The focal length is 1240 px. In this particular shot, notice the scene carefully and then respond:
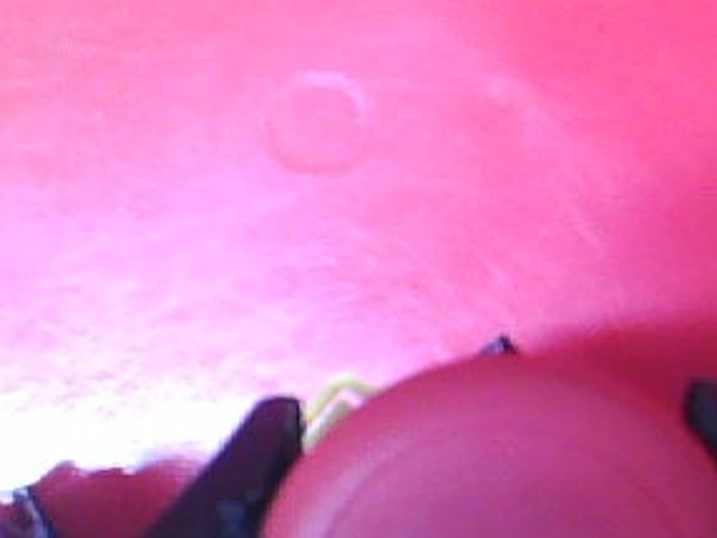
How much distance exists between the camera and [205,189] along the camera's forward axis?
0.186 meters

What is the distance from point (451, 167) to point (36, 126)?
0.063 m

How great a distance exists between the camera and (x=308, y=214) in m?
0.183

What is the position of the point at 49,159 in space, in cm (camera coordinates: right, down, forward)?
(-4.6, -1.7, 19.0)

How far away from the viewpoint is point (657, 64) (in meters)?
0.177

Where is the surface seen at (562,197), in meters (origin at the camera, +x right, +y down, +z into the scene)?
(0.029, -0.010, 0.177)

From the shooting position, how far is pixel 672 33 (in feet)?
0.579

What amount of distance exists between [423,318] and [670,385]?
0.036 m

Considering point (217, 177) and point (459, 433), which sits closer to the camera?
point (459, 433)

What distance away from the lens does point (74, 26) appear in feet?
0.629

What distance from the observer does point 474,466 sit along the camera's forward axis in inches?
3.53

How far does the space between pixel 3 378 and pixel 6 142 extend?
0.114 ft

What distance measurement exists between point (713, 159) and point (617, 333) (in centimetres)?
2.9

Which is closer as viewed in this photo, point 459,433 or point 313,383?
point 459,433

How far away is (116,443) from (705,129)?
0.314 feet

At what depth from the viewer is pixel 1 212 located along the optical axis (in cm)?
19.1

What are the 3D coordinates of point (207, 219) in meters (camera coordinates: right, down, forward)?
(-0.022, -0.007, 0.186)

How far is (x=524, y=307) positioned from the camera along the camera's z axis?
17.7 cm

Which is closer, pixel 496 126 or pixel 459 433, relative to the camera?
pixel 459 433

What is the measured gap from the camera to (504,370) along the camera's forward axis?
9.4cm

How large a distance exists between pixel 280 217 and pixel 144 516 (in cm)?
4.6
